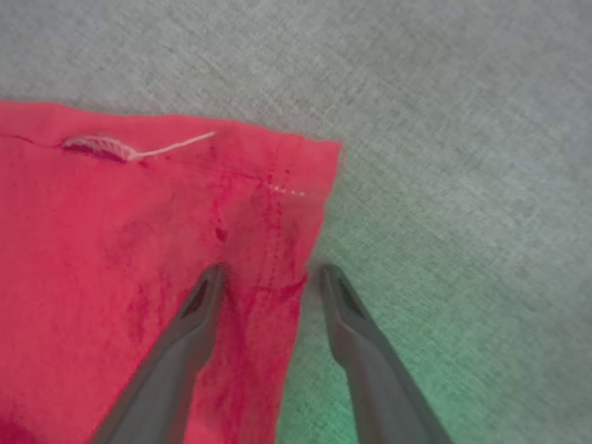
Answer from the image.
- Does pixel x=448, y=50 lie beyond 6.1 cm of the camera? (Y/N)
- Y.
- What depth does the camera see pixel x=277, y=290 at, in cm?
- Roughly 9.5 cm.
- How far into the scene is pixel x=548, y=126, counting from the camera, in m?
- Roughly 0.107 m.
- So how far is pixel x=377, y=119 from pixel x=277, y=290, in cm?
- Roughly 6.3 cm.
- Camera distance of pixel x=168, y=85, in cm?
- Roughly 9.6 cm.
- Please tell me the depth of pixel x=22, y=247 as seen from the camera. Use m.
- Roughly 0.088 m.
